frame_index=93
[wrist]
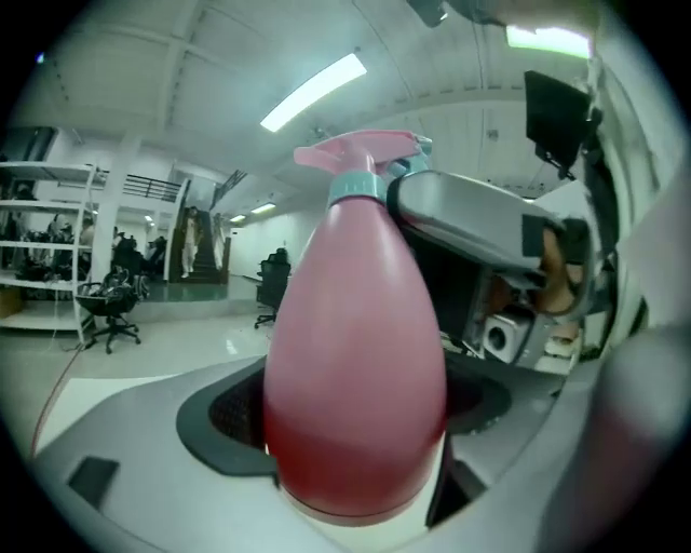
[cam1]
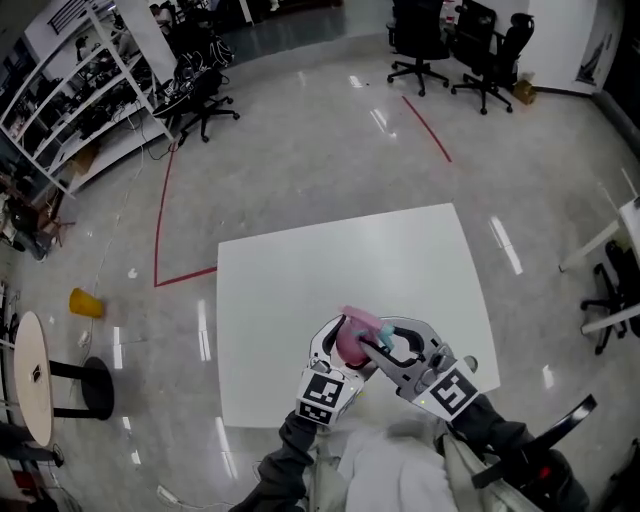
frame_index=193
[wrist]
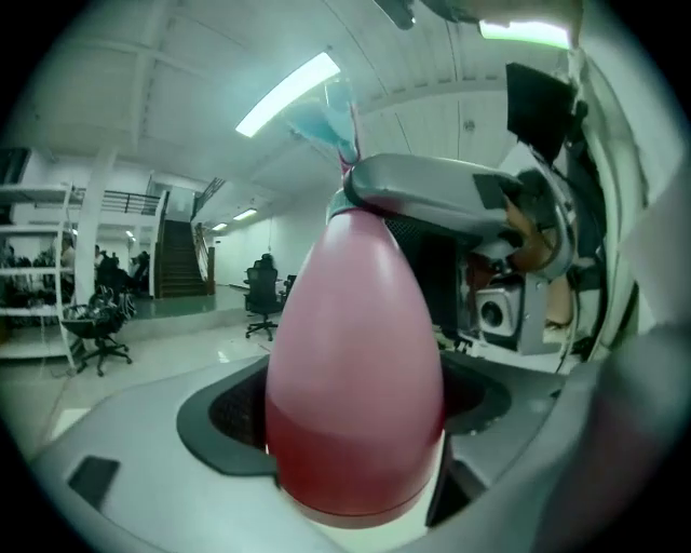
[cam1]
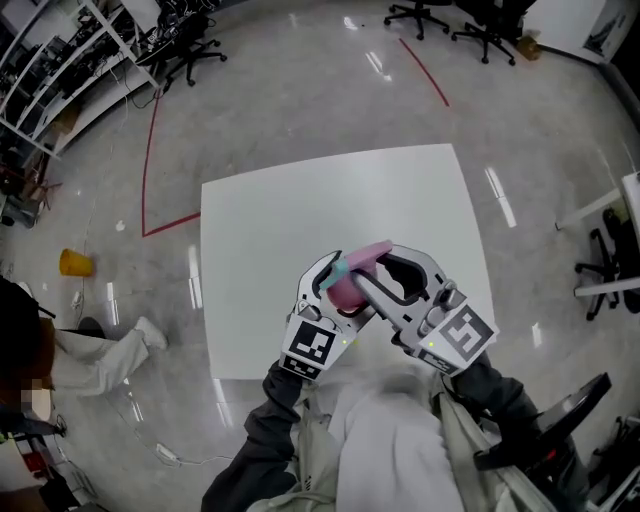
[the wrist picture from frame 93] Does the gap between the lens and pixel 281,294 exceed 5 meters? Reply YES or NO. NO
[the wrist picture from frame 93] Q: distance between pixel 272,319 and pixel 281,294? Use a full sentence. Pixel 281,294 lies at a distance from pixel 272,319 of about 0.40 meters.
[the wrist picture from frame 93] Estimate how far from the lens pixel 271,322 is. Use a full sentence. The range from the camera to pixel 271,322 is 2.07 meters.
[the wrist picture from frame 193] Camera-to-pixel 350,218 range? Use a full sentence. Pixel 350,218 sits 0.08 meters from the camera.
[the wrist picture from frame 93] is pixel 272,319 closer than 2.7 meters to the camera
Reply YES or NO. YES
